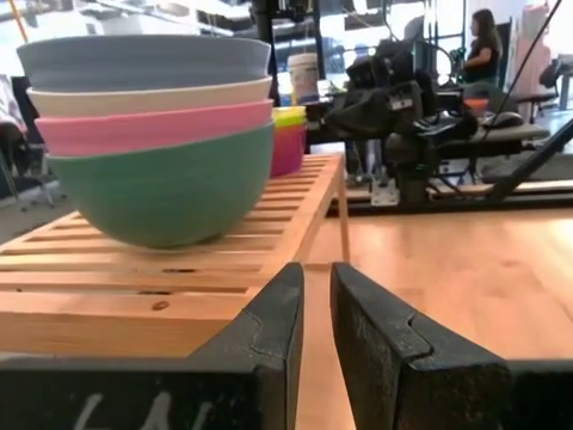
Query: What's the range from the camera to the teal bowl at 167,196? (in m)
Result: Depth: 0.204 m.
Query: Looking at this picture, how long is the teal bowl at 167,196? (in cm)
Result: 11.5 cm, roughly.
